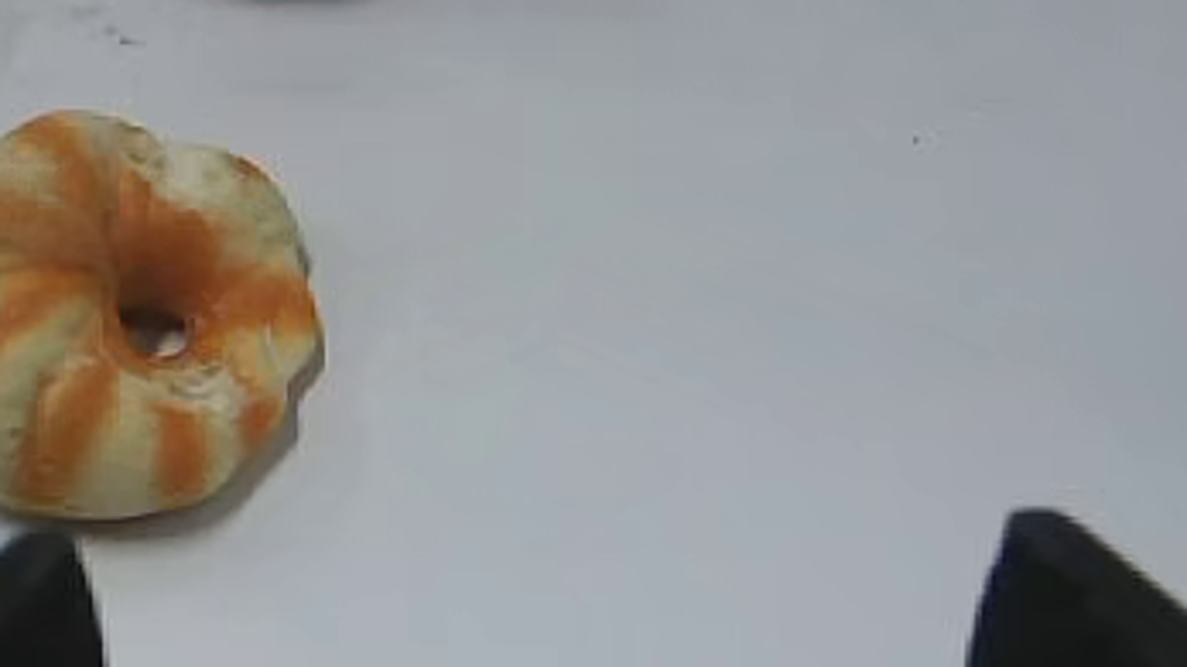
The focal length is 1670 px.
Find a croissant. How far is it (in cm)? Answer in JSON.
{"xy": [83, 309], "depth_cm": 37.5}
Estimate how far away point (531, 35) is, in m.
0.513
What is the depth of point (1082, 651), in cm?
9.9
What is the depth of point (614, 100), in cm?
49.5
